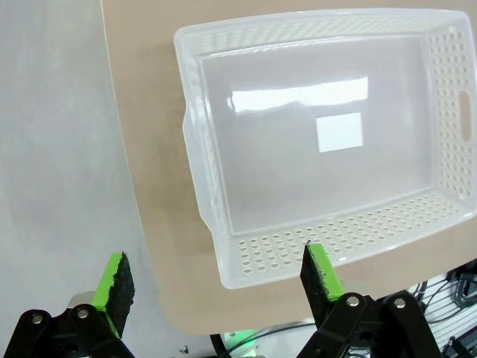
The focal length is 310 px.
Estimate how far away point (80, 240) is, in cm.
116.8
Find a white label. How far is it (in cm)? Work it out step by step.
Position in the image: (337, 132)
Opposite edges: (337, 115), (342, 149)
Size in pixels = √((342 − 337)² + (149 − 115)²) = 34 px
Actual size ≈ 3.5 cm
Depth = focal length × actual size / size in pixels = 310 × 3.5 / 34 = 31.9 cm
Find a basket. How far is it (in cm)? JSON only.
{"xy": [310, 21], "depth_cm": 22.4}
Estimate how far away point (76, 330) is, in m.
0.084
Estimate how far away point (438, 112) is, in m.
0.287
